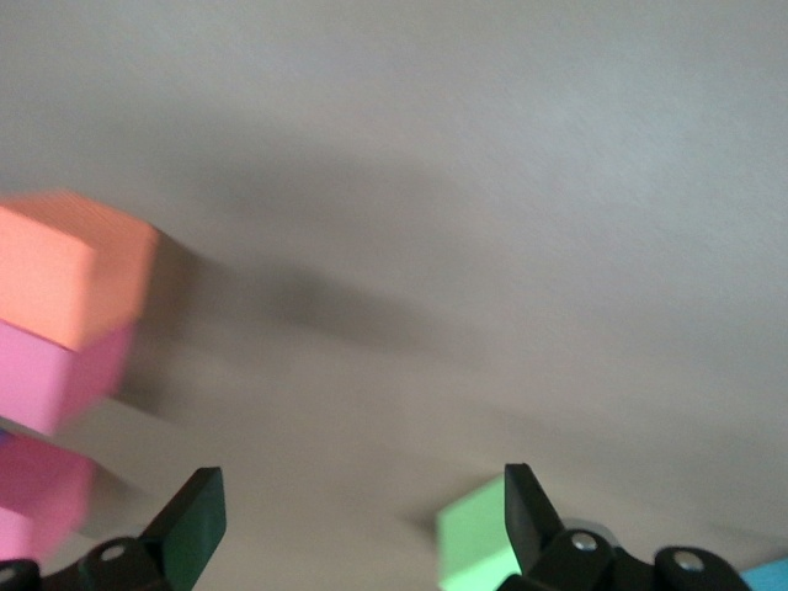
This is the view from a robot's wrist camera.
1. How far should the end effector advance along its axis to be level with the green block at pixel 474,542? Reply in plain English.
Around 0.108 m to go.
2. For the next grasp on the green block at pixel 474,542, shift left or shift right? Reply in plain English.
For the green block at pixel 474,542, it's right.
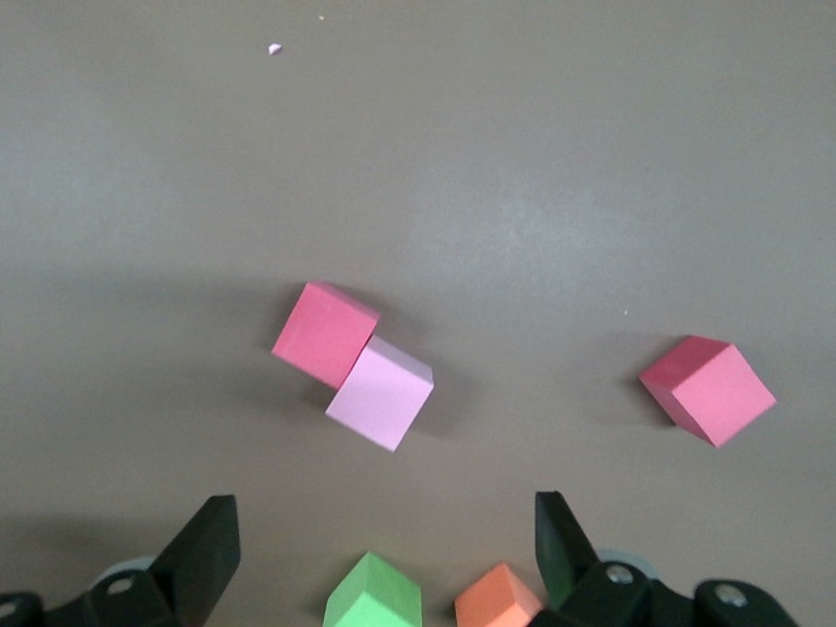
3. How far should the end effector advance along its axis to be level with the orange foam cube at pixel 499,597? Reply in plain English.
Around 0.231 m to go.
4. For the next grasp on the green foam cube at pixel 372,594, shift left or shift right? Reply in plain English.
For the green foam cube at pixel 372,594, it's left.
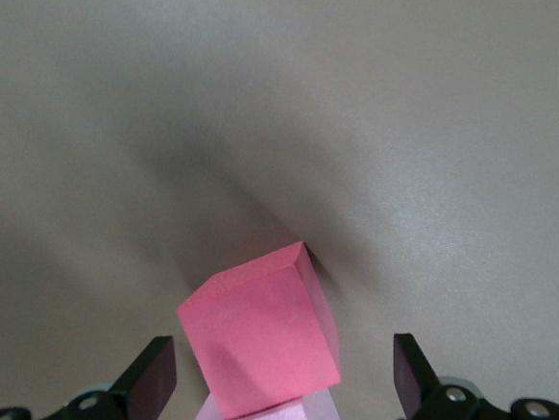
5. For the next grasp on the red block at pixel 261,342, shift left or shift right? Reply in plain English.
For the red block at pixel 261,342, it's left.
